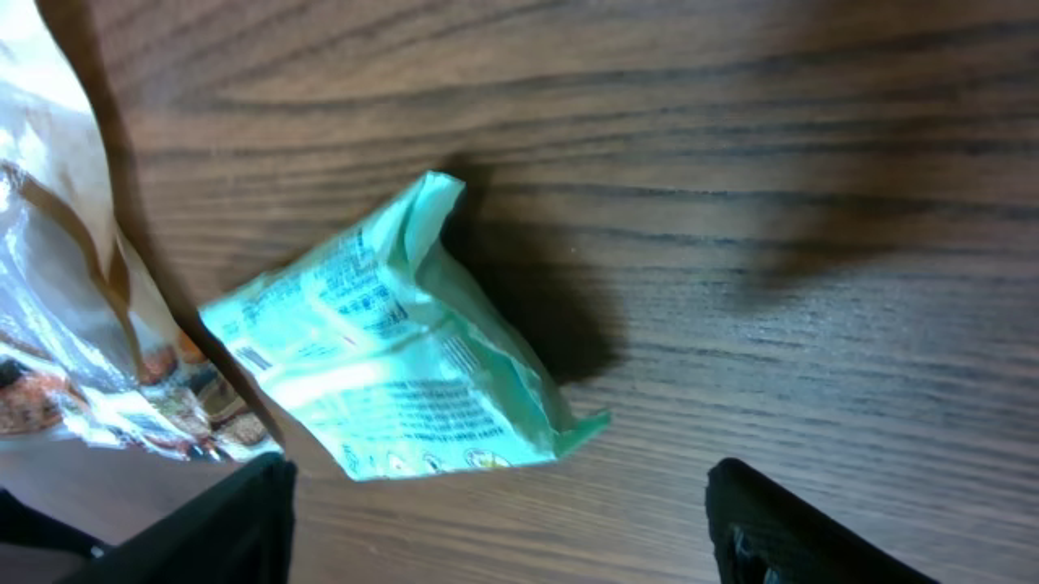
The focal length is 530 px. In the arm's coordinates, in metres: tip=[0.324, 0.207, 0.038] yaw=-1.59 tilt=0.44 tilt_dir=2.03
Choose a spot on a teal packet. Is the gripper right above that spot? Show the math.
Teal packet: at (374, 341)
Going straight down, the gripper lands at: (586, 332)
Gap right in the image ≈ -0.045 m
Gap up in the image ≈ 0.001 m
Image right, in the arm's axes = (cos(yaw), sin(yaw)) = (cos(-1.59), sin(-1.59)) = (-0.019, -1.000)
Image up, in the arm's axes = (-sin(yaw), cos(yaw)) = (1.000, -0.019)
Move = gap right × image right + gap up × image up = -0.045 × (-0.019, -1.000) + 0.001 × (1.000, -0.019) = (0.002, 0.045) m
Target = tip + move = (0.324, 0.207) + (0.002, 0.045) = (0.326, 0.252) m
Length of the move = √(0.002² + 0.045²) = 0.045 m
Lined up (within 0.02 m)? 0.045 ≥ 0.02, so no
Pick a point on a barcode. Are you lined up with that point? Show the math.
Barcode: at (257, 362)
Going straight down, the gripper lands at: (586, 332)
Gap right in the image ≈ -0.093 m
Gap up in the image ≈ -0.025 m
Image right, in the arm's axes = (cos(yaw), sin(yaw)) = (cos(-1.59), sin(-1.59)) = (-0.019, -1.000)
Image up, in the arm's axes = (-sin(yaw), cos(yaw)) = (1.000, -0.019)
Move = gap right × image right + gap up × image up = -0.093 × (-0.019, -1.000) + (-0.025) × (1.000, -0.019) = (-0.023, 0.093) m
Target = tip + move = (0.324, 0.207) + (-0.023, 0.093) = (0.301, 0.300) m
Length of the move = √((-0.023)² + 0.093²) = 0.096 m
Lined up (within 0.02 m)? 0.096 ≥ 0.02, so no
